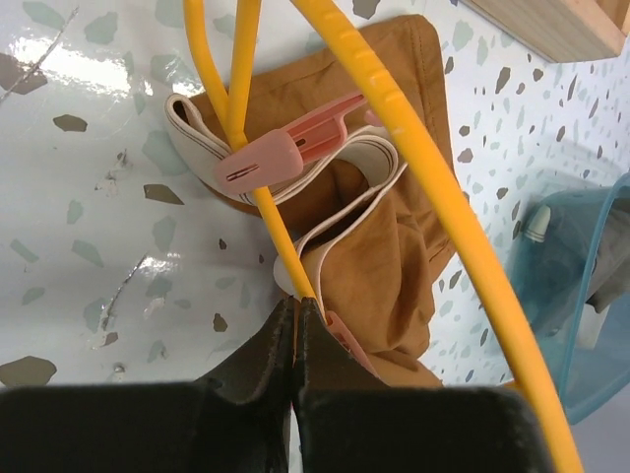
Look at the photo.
**Report the depth value at the brown underwear seen at x=394, y=246.**
0.218 meters

**Report the depth value at pixel x=384, y=21.**
0.219 meters

**Does pixel x=315, y=236 sit beyond the 0.28 meters mark from the camera? True or false?**
false

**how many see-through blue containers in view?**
just one

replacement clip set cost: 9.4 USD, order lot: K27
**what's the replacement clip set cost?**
9.4 USD

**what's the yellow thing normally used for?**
hanging up clothes

**In this picture, how far from the camera is pixel x=366, y=124?**
0.187 meters

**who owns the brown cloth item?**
Can't tell who owns it from a photo.

